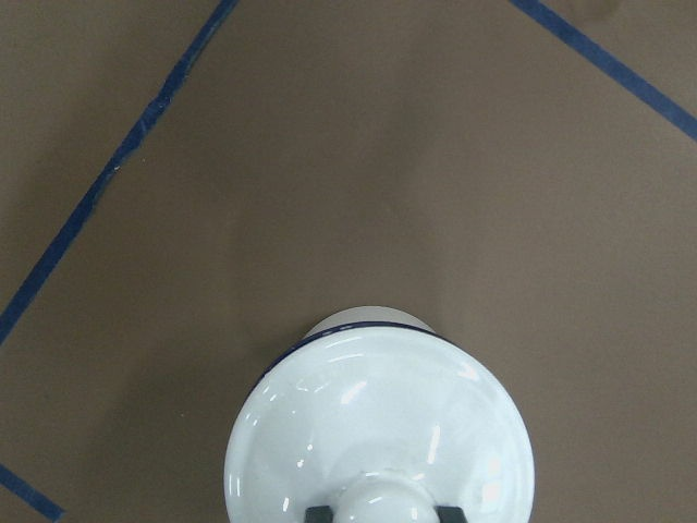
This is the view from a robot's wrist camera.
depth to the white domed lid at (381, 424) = 16.6 centimeters
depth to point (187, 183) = 28.5 centimeters
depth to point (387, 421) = 16.7 centimeters
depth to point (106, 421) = 29.3 centimeters
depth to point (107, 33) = 28.3 centimeters
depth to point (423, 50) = 27.8 centimeters
